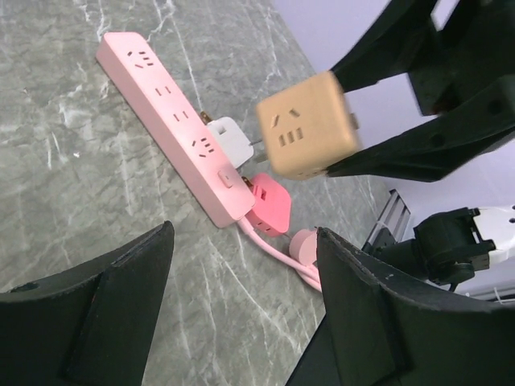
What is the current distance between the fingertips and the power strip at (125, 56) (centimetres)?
21.6 centimetres.
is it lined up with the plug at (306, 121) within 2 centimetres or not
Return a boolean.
False
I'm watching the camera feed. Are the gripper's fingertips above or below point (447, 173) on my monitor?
Below.
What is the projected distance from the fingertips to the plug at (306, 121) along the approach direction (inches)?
3.3 inches.
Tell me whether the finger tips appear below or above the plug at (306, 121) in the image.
Below.
